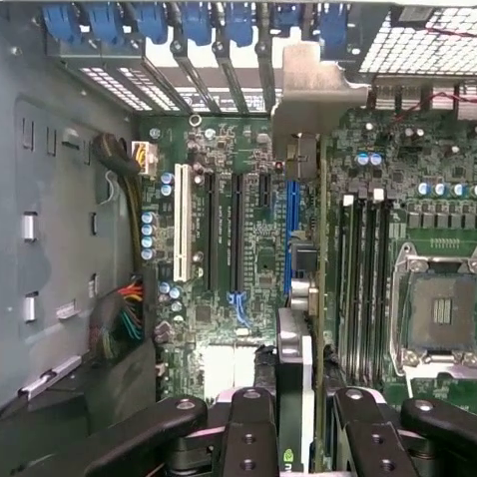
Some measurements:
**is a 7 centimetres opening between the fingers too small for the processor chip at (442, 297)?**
no

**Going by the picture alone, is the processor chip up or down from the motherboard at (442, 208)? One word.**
down

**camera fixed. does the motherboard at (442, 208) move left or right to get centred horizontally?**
left

